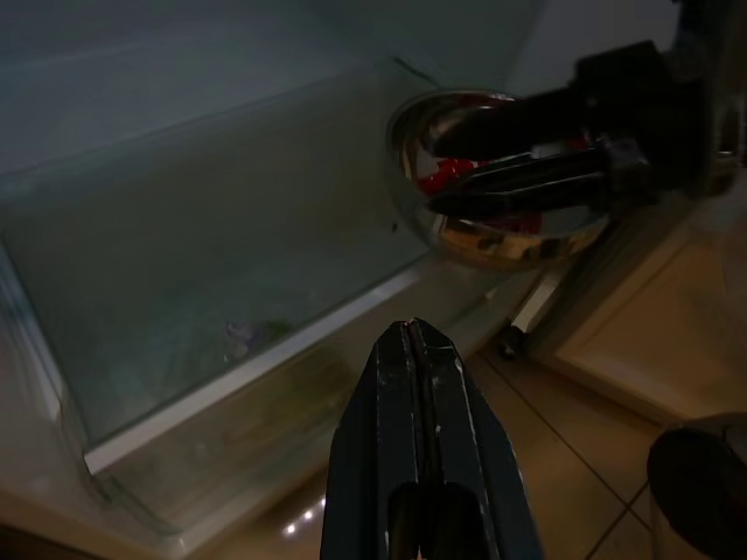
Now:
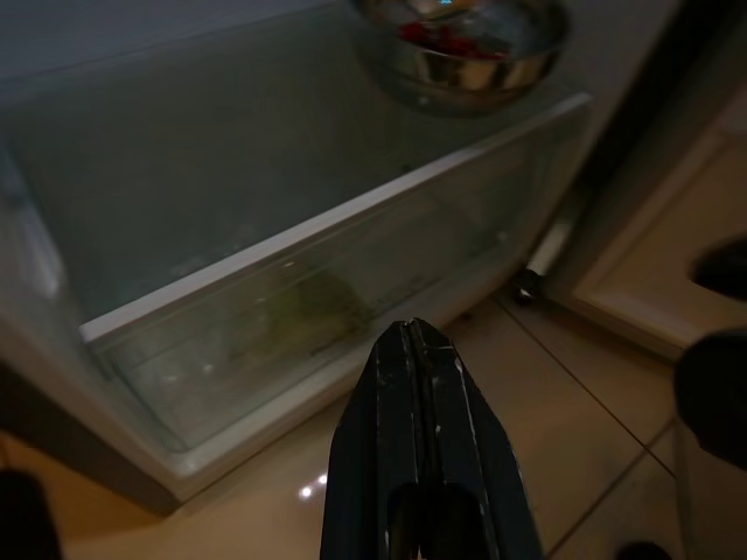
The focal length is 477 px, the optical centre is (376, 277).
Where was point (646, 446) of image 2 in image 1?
[627, 504]
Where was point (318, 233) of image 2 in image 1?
[319, 340]
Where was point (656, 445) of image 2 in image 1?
[636, 502]
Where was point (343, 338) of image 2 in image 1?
[335, 411]
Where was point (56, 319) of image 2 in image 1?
[61, 447]
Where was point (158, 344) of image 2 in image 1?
[160, 457]
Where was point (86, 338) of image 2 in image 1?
[92, 469]
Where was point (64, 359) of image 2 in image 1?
[73, 500]
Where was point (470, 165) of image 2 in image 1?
hidden
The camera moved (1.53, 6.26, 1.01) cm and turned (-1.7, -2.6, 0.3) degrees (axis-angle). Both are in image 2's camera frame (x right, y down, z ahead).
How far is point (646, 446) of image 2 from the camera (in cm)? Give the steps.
Same point in image 1: (627, 504)
Lens distortion: small
Without the rotation = (627, 504) rotated by (1.7, 2.6, -0.3) degrees = (653, 491)
Shift in y = 491 - 446 = 45 px
Pixels from centre = 491 - 277 = 214 px
Depth = (focal length * move down - pixels from centre * move ahead) / shift = (477 * 6.26 - 214 * 1.01) / 45 = (2986.02 - 216.14) / 45 = 2769.88 / 45 = 61.6 cm
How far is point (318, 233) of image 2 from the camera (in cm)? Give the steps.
Same point in image 1: (319, 340)
Lens distortion: small
Without the rotation = (319, 340) rotated by (1.7, 2.6, -0.3) degrees = (341, 326)
Shift in y = 326 - 233 = 93 px
Pixels from centre = 326 - 277 = 49 px
Depth = (focal length * move down - pixels from centre * move ahead) / shift = (477 * 6.26 - 49 * 1.01) / 93 = (2986.02 - 49.49) / 93 = 2936.53 / 93 = 31.6 cm
